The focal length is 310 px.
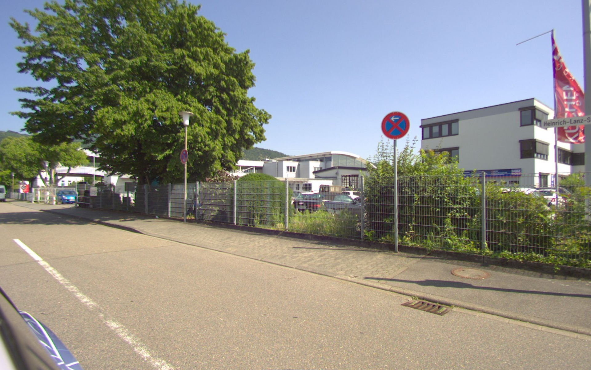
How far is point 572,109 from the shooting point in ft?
39.6

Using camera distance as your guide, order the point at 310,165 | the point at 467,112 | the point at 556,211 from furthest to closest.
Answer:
the point at 310,165
the point at 467,112
the point at 556,211

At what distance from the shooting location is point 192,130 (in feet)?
45.2

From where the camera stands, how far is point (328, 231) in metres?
8.57

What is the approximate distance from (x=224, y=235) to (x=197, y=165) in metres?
6.15

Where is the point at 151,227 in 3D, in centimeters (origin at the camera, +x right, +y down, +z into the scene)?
(-552, 165, 1217)

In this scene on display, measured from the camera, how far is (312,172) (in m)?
74.3

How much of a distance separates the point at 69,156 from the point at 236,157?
38.9 meters

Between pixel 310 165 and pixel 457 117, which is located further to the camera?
pixel 310 165

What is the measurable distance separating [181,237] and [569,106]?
15.4 meters

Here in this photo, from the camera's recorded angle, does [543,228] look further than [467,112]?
No

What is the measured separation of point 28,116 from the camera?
13.2 meters

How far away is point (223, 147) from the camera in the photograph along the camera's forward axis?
55.3 ft

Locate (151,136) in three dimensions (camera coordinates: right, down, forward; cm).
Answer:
(-650, -216, 1435)

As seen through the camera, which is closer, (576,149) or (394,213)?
(394,213)

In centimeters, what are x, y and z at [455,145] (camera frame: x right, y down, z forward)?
(2096, -480, 3912)

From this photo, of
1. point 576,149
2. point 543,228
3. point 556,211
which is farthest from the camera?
point 576,149

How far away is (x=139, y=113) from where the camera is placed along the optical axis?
13055 millimetres

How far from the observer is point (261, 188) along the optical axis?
1085 cm

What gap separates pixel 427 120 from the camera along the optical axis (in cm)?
4216

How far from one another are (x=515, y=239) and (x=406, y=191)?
85.8 inches

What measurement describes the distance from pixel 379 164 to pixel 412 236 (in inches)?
95.2

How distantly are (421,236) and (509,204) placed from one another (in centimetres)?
176
